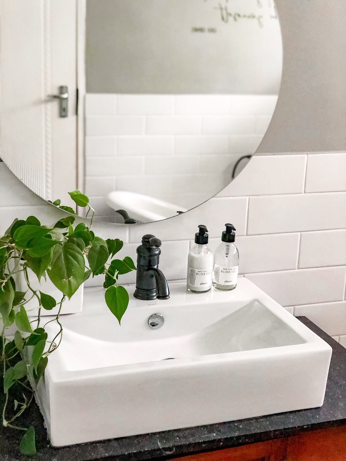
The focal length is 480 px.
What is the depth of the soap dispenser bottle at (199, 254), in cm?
117.2
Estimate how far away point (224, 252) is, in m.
1.211
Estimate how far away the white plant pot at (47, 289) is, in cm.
100.9
